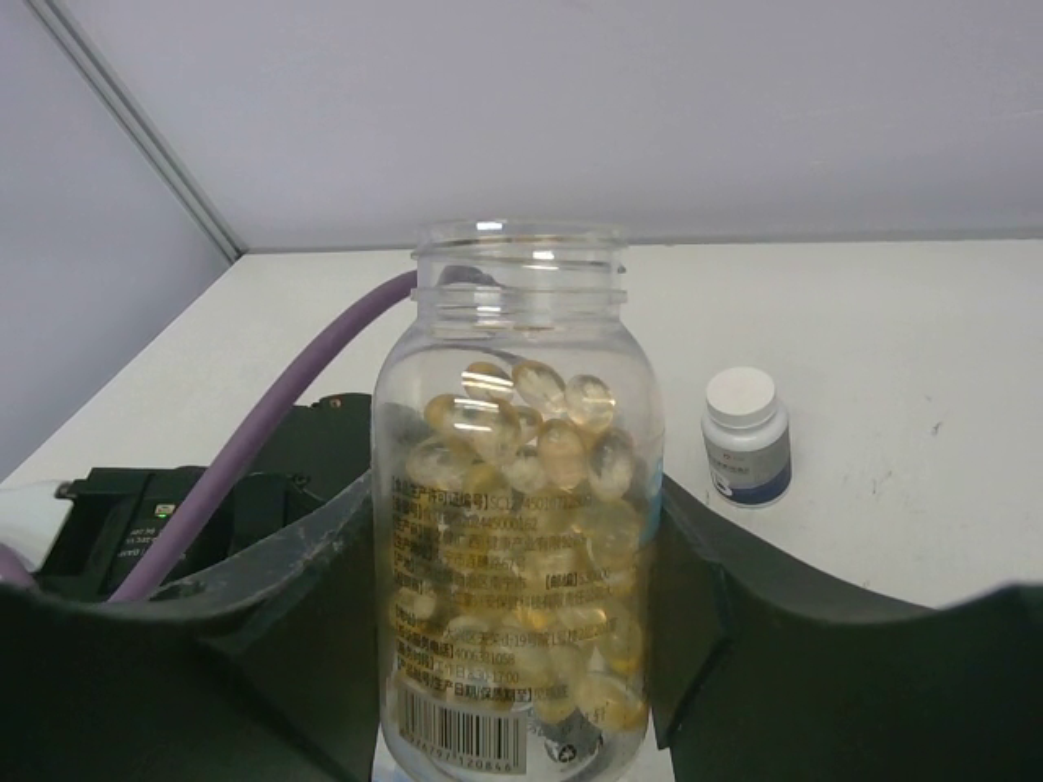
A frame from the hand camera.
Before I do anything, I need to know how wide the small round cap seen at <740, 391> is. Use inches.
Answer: 1.4 in
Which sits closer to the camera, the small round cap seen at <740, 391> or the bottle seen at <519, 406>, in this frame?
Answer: The bottle
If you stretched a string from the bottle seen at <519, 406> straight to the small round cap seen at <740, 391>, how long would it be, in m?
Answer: 0.300 m
